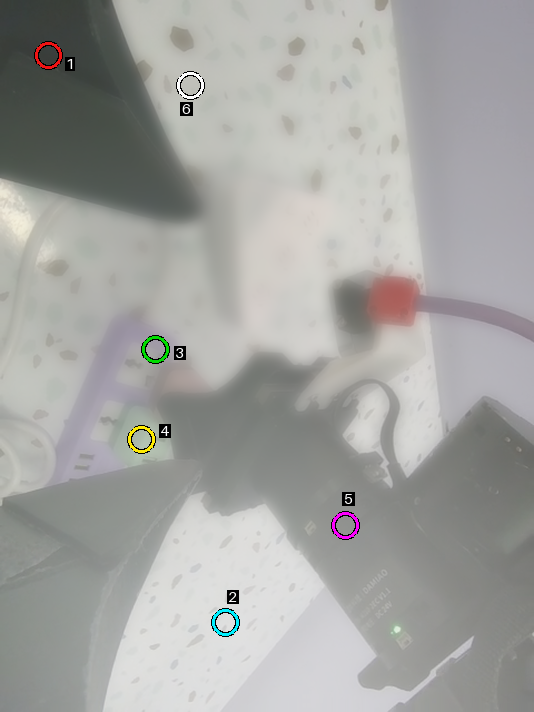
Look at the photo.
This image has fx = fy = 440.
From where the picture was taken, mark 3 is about 345mm away.
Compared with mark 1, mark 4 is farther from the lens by 247mm.
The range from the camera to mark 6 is 324mm.
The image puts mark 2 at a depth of 583mm.
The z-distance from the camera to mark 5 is 199mm.
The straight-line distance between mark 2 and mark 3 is 434mm.
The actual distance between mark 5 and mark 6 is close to 325mm.
